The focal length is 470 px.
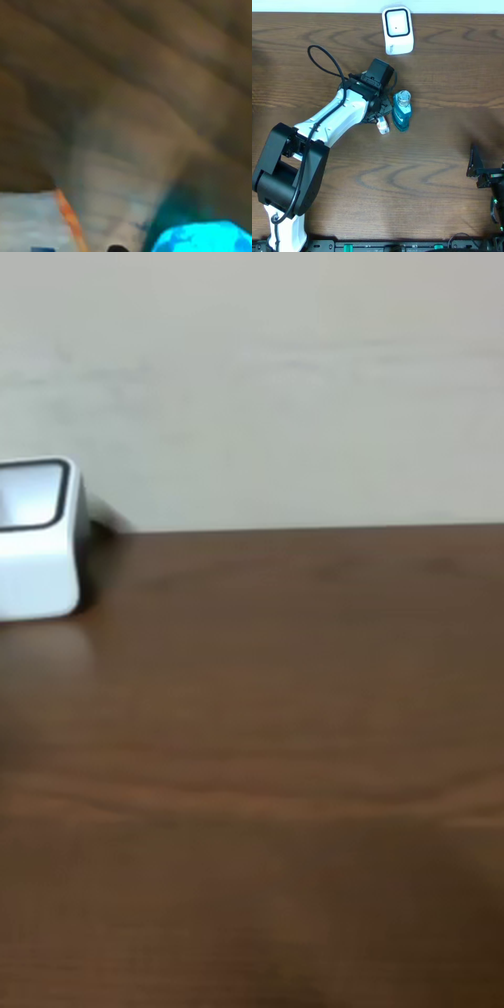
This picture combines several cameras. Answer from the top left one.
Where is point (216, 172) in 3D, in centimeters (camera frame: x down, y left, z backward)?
(1.3, -2.6, -14.8)

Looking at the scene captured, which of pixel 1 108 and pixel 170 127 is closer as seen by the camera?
pixel 1 108

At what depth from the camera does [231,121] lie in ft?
0.477

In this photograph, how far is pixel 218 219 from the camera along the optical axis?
0.502 ft

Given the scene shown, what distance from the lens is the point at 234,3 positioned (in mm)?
135

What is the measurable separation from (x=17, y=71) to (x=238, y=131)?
6.9 cm

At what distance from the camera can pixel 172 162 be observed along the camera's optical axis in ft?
0.461

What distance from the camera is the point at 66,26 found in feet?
0.383

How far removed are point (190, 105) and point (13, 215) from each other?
6.2 cm

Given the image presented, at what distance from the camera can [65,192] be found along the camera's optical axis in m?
0.129

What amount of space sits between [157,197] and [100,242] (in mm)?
21

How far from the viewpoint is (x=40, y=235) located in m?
0.091

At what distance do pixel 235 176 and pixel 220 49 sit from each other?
0.039m

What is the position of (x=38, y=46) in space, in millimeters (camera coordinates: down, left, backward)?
(-20, 22, -115)

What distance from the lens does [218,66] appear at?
13.9cm

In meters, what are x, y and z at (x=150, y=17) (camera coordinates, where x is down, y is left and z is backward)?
(-0.028, -0.006, -0.126)

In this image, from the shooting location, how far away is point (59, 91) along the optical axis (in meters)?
0.120

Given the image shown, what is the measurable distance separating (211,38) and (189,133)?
2.7cm

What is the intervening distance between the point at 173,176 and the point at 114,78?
0.116ft
